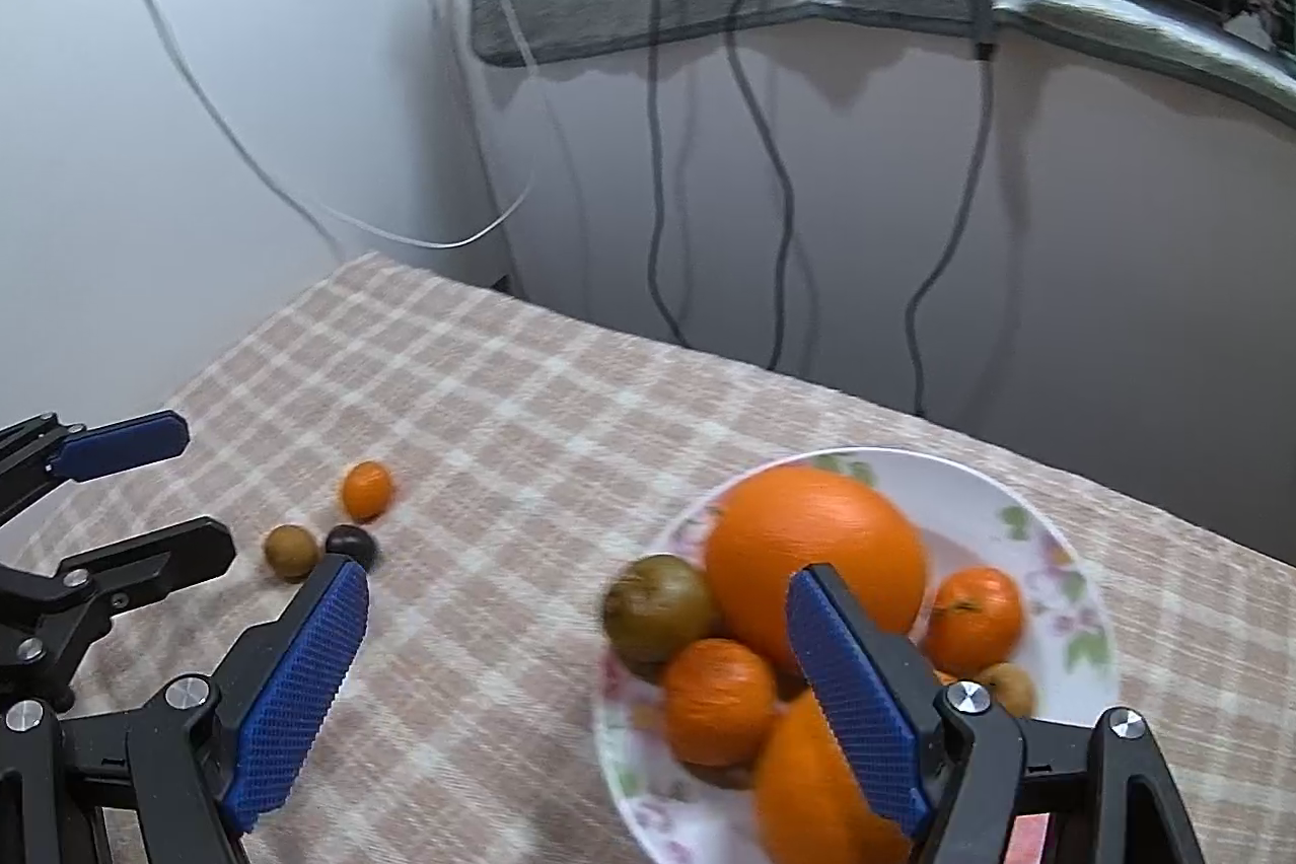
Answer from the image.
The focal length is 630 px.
To make 'the green-brown fruit near x=658, y=604 is ___ the camera than the small orange fruit near x=367, y=490' true, which would you put in the blank, farther from or closer to?
Answer:
Closer to
If the green-brown fruit near x=658, y=604's image x-coordinate (increasing rightward) were mistakenly reported using the brown fruit near x=290, y=550's, would the value be too small or too large?
Answer:
Too small
